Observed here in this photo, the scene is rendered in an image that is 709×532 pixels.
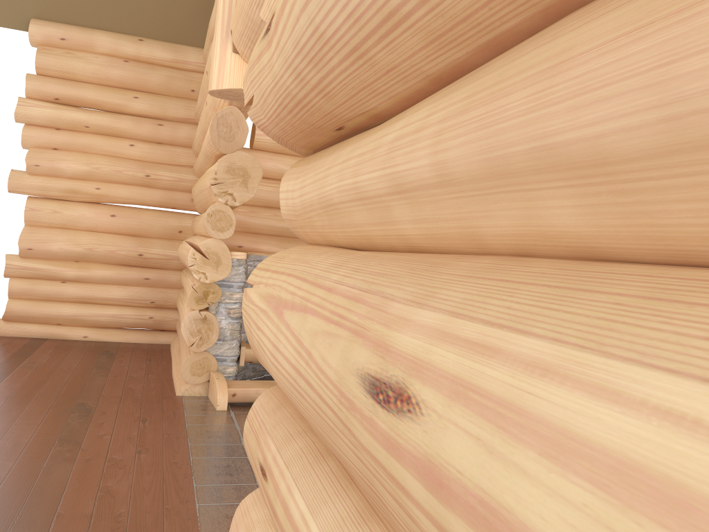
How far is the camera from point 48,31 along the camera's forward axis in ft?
27.4

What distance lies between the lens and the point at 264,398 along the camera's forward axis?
1939 millimetres

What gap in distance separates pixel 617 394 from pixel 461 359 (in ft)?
0.69

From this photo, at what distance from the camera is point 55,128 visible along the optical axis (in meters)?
8.57

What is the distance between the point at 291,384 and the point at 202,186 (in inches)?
227

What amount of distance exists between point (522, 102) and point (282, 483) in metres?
1.03

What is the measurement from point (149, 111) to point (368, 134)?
820 cm

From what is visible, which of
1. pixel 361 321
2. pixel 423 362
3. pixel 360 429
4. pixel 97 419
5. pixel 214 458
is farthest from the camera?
pixel 97 419

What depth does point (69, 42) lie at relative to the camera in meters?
8.46

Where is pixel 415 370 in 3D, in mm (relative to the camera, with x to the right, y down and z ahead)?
(69, 118, 693)

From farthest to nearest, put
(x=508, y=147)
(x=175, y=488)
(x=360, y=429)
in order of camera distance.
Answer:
1. (x=175, y=488)
2. (x=360, y=429)
3. (x=508, y=147)

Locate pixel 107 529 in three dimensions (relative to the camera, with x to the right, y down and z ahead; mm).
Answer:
(-1333, 1423, 3317)

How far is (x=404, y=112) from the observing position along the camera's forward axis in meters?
1.24

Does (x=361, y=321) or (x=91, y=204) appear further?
(x=91, y=204)

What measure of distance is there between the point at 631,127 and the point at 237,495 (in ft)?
12.7

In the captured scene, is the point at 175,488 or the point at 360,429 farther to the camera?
the point at 175,488

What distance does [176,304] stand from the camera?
8.84 metres

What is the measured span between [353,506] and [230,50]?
3491mm

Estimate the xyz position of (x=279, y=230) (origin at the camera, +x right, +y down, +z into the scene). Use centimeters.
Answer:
(-94, -44, 765)

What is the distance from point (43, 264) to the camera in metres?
8.57

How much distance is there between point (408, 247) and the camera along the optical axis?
1.20 meters

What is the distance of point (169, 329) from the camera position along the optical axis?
30.0 feet

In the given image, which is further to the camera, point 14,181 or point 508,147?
point 14,181
